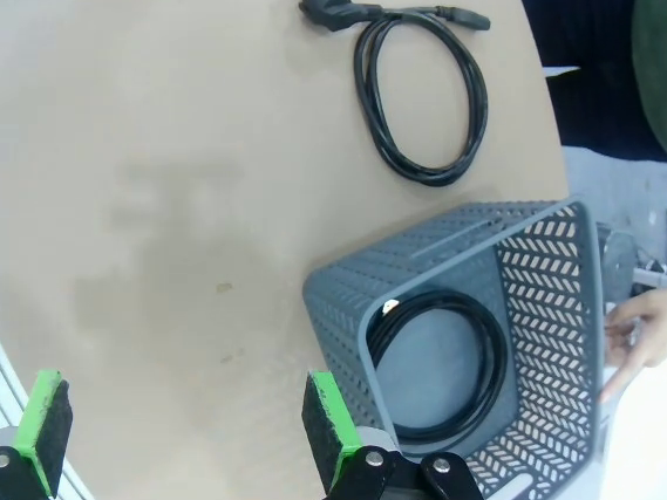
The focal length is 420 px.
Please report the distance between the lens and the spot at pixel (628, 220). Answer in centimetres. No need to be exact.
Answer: 183 centimeters
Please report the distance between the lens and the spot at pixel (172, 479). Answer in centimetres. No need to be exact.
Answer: 31 centimeters
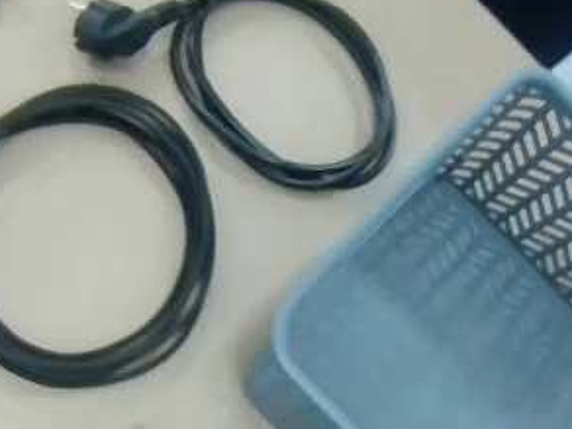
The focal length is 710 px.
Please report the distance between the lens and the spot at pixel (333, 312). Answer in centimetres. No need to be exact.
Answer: 42 centimeters
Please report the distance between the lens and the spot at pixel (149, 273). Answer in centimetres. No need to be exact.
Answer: 39 centimeters
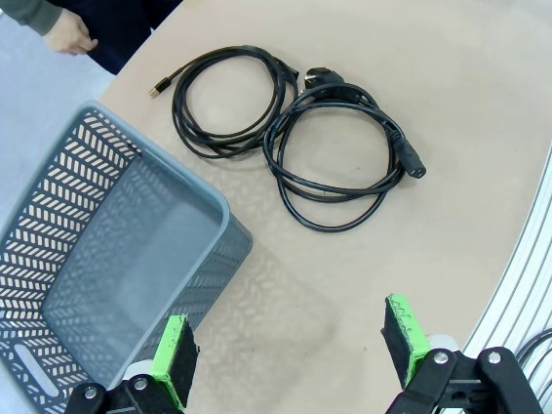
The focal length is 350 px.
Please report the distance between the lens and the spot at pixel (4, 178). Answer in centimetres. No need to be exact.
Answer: 151 centimeters
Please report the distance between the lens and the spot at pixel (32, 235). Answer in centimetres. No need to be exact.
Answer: 35 centimeters
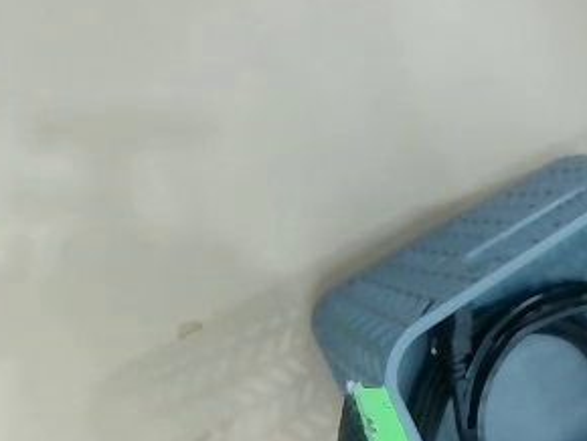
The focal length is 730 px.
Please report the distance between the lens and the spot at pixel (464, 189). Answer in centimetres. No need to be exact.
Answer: 39 centimeters
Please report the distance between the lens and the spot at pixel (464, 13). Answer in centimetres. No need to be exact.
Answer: 39 centimeters
